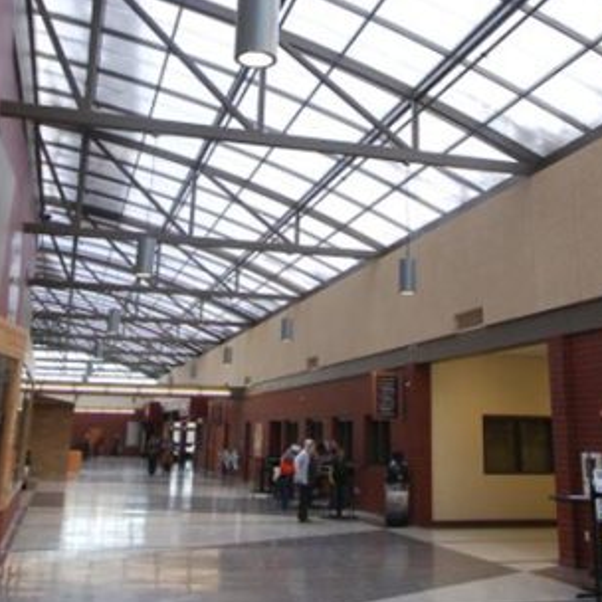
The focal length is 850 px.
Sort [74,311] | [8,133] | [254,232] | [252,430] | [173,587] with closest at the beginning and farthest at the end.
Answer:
[173,587], [8,133], [254,232], [252,430], [74,311]

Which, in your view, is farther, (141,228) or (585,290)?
(141,228)

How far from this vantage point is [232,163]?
1612 cm

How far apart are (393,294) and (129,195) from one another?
23.7 ft

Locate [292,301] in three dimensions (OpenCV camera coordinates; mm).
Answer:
(-225, -46, 24133)

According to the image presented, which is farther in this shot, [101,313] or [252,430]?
[101,313]

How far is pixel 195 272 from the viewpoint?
25581 mm

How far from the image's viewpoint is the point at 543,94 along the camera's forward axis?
33.1ft

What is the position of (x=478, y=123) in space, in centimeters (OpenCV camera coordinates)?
(245, -245, 1140)

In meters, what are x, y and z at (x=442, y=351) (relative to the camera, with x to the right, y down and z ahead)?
(2.43, 0.82, 14.70)

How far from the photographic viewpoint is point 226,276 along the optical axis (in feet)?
81.3

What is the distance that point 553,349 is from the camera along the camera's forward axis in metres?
11.2

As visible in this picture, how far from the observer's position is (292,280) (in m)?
22.5

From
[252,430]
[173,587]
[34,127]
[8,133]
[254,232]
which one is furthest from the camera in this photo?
[252,430]

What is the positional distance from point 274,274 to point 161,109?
8674mm

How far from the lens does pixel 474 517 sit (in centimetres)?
1562

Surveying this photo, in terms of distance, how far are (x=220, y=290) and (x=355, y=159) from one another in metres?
11.0

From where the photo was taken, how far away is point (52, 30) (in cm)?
1222

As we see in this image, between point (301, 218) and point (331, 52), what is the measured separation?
7.29 m

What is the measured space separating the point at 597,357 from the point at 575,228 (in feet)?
5.39

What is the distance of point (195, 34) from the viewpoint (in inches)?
449

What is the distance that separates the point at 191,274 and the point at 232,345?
21.5 ft

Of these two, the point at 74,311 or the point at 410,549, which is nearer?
the point at 410,549
